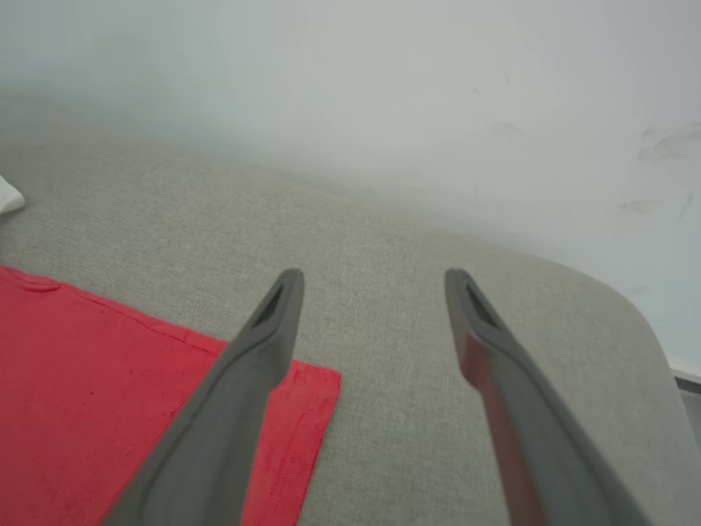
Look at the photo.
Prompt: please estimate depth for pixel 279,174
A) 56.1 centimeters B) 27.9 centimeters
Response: A

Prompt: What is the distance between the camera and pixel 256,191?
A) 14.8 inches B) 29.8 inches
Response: A

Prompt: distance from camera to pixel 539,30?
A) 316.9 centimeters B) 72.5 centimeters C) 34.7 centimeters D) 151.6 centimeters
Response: C

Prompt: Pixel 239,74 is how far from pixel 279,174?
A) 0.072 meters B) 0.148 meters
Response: B

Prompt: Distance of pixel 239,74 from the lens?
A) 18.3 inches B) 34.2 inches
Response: A

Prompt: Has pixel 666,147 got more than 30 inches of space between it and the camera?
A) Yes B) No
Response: B

